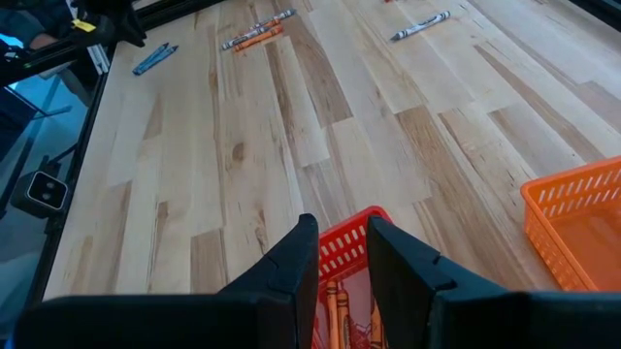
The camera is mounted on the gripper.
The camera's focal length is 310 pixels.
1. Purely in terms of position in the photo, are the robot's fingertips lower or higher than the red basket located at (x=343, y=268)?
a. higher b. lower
a
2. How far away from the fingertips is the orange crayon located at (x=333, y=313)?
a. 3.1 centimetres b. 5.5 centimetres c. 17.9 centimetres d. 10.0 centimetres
c
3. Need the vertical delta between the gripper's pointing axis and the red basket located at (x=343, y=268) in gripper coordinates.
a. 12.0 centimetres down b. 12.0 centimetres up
a
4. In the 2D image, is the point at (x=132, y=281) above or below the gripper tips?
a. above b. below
b
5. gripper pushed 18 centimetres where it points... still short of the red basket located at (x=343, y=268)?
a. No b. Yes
a
